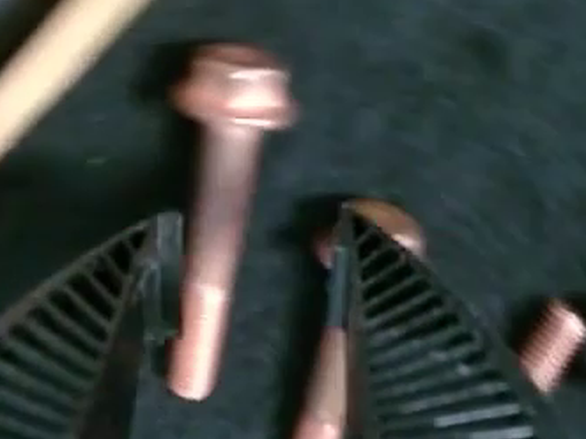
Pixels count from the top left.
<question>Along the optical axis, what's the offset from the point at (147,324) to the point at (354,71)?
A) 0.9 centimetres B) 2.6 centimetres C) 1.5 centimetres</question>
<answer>B</answer>
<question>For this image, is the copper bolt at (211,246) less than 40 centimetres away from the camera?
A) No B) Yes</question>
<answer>B</answer>
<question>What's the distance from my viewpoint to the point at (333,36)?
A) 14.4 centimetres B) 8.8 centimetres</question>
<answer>A</answer>
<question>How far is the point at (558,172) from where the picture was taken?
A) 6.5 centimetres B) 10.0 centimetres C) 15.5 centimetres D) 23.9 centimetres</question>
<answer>C</answer>
